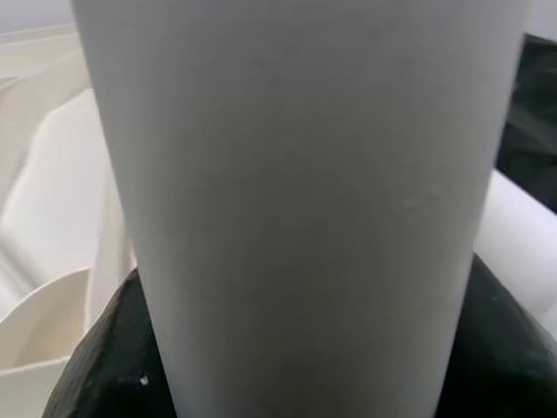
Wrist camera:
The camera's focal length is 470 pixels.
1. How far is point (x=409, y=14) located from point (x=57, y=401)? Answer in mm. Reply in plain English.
The real-world distance between point (x=409, y=14) and point (x=57, y=401) is approximately 59 millimeters.
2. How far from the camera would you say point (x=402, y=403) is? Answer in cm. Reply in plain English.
Measured from the camera, point (x=402, y=403) is 5.6 centimeters away.
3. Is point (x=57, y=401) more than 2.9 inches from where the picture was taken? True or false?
False
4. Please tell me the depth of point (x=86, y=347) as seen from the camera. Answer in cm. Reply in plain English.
The distance between the lens and point (x=86, y=347) is 6.2 centimeters.
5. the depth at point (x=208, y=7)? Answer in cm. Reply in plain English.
Point (x=208, y=7) appears at a camera distance of 4.6 centimeters.
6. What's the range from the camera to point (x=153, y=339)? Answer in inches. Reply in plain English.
From the lens, point (x=153, y=339) is about 2.4 inches away.
